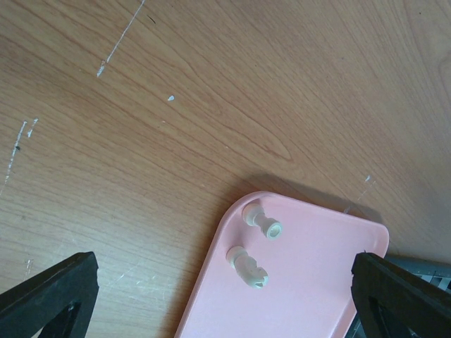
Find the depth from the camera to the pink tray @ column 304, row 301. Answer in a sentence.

That's 283 mm.

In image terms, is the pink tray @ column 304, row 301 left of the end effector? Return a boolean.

False

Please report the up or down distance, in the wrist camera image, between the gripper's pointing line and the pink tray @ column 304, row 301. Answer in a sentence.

Jog 170 mm down.

